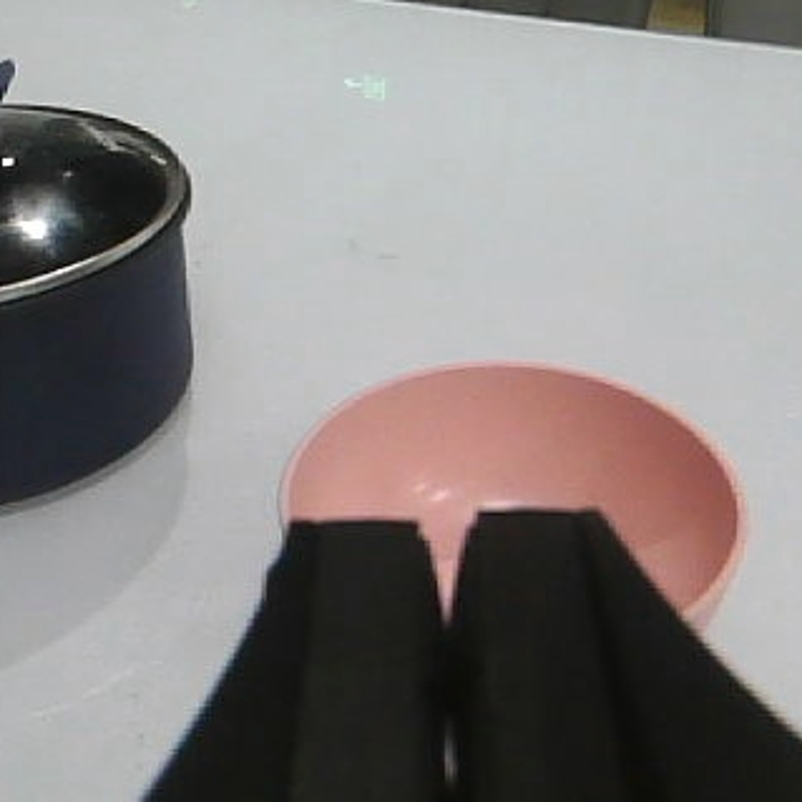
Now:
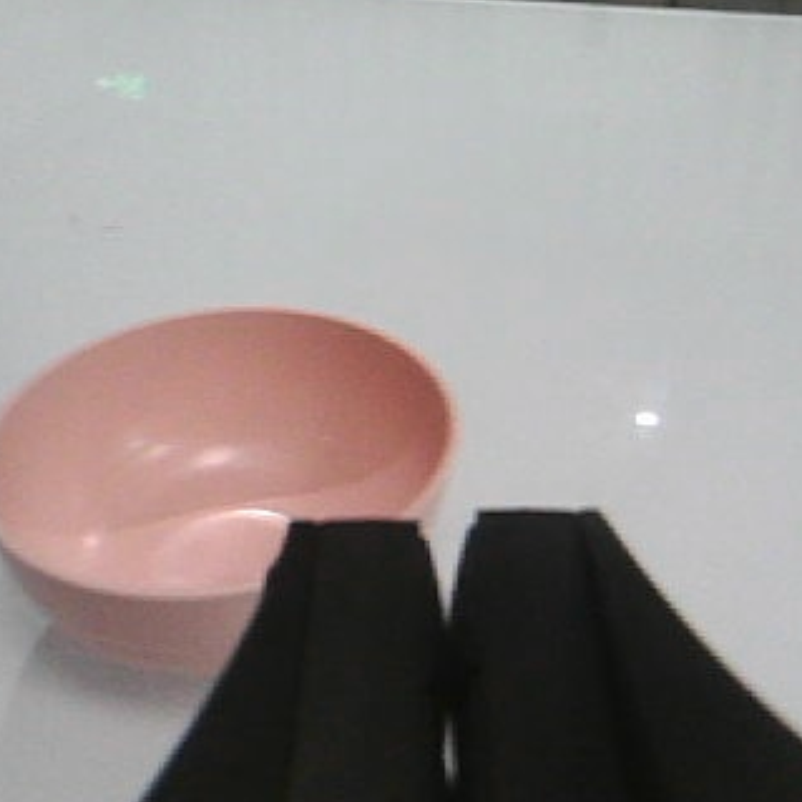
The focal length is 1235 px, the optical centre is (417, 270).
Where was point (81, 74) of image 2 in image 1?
[357, 100]
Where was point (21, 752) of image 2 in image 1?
hidden
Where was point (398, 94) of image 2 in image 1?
[665, 141]
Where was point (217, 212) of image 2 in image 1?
[484, 251]
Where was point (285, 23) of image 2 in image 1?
[552, 61]
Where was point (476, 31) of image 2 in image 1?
[746, 80]
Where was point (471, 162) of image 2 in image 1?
[740, 219]
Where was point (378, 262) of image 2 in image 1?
[643, 317]
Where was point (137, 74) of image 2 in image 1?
[409, 104]
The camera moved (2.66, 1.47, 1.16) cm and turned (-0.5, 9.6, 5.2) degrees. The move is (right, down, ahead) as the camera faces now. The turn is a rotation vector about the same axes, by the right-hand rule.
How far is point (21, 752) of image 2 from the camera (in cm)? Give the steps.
Same point in image 1: hidden, so can't triangulate
Estimated depth ≈ 32.6 cm
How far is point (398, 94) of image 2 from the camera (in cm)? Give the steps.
Same point in image 1: (665, 141)
Lens distortion: small
Corrected for the turn = (665, 141) rotated by (0.5, -9.6, -5.2) degrees = (442, 120)
Shift in x = 442 - 398 = 44 px
Pixels from centre = 442 - 417 = 25 px
Depth = (focal length × move right - pixels from centre × move ahead) / shift = (1235 × 2.66 - 25 × 1.16) / 44 = (3285.1 - 29) / 44 = 3256.1 / 44 = 74.0 cm
